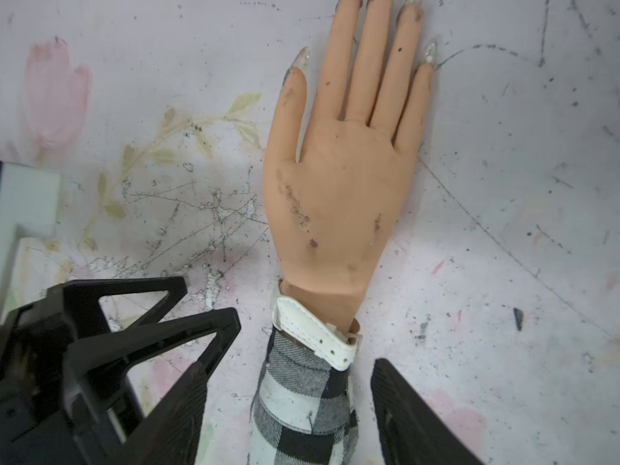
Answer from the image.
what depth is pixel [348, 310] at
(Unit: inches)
6.1
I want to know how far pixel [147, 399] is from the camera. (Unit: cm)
25.0
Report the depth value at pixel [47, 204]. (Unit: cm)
10.9
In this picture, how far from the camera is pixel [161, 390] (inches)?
9.6
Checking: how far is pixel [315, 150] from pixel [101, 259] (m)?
0.250
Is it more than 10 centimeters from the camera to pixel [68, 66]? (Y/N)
Y
